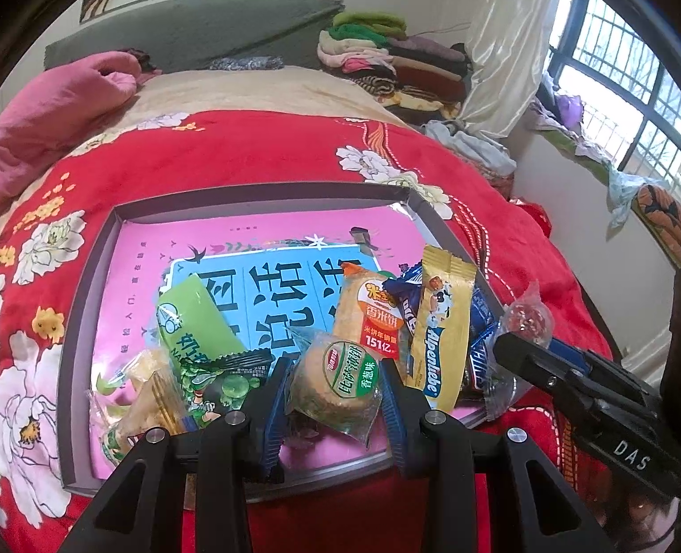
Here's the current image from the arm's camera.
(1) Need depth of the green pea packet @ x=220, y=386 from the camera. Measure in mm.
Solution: 113 mm.
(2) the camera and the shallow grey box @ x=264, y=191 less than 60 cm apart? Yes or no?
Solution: Yes.
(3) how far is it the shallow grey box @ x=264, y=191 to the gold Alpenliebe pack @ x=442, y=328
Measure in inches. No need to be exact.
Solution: 7 in.
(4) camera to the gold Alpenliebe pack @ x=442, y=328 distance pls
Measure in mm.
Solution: 128 mm.
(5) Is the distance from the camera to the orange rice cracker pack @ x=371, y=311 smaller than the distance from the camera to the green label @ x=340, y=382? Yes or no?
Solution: No.
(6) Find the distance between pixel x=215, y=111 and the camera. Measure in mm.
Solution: 441 mm.
